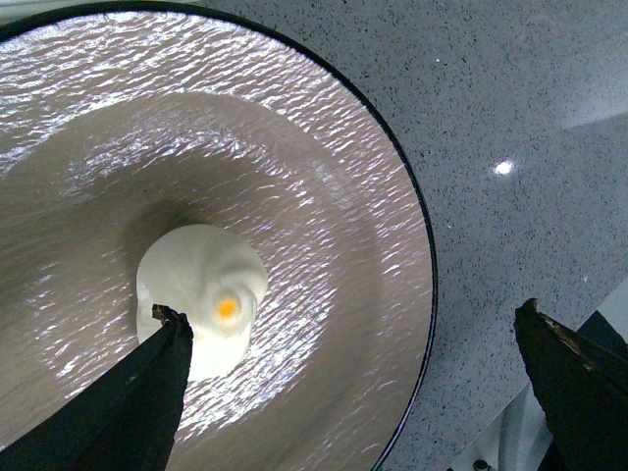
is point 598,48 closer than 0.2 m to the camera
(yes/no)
No.
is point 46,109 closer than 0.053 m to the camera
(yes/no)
No.
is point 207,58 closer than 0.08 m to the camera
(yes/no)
No.
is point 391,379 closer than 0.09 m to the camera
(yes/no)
No.
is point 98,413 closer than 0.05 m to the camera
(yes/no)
No.
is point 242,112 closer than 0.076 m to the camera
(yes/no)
No.
